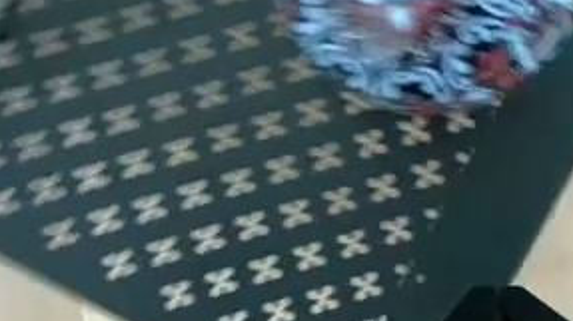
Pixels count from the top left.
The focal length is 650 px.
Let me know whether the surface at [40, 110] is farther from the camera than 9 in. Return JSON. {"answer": false}
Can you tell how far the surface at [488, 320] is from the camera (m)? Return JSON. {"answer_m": 0.085}
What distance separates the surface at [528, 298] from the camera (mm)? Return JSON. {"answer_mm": 94}
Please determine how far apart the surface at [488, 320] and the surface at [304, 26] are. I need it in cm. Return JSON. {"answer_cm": 6.6}
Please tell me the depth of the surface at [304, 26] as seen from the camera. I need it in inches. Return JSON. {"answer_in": 4.9}
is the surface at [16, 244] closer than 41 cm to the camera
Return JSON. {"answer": true}
